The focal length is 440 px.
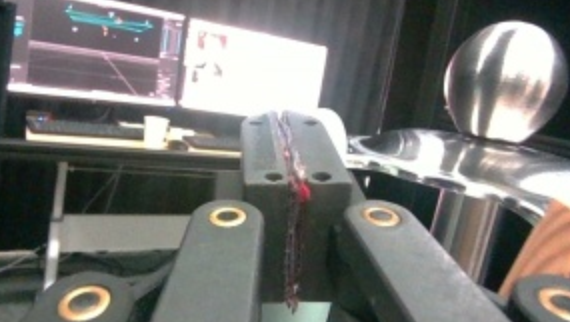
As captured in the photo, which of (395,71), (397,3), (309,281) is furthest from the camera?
(397,3)

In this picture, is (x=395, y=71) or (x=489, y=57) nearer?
(x=489, y=57)

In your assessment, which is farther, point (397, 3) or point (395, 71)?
point (397, 3)

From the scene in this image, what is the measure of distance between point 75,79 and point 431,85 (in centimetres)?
120.3

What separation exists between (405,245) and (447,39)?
1546 mm

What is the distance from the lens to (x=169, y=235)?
1729mm

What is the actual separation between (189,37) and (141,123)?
1.207 feet

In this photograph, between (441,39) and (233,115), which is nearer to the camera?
(441,39)

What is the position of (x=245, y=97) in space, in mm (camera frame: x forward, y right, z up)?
(1740, -165, 260)

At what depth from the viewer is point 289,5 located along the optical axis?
7.318 ft

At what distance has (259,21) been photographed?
216.7cm

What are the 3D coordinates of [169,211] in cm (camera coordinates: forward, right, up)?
(200.8, -54.7, -23.3)

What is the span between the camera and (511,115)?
0.430ft

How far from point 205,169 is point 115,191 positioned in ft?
2.927

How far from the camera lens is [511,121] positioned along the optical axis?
13.2 cm

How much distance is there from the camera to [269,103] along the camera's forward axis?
181.1cm

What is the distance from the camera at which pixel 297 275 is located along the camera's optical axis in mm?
87

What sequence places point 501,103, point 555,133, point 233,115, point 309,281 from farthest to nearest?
1. point 233,115
2. point 555,133
3. point 501,103
4. point 309,281

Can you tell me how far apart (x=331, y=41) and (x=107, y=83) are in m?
1.362

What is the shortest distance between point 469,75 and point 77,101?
1.503m

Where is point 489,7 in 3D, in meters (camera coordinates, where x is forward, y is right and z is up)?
(1.433, 0.648, 0.496)

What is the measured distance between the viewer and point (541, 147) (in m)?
1.247

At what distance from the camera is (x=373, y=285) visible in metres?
0.066
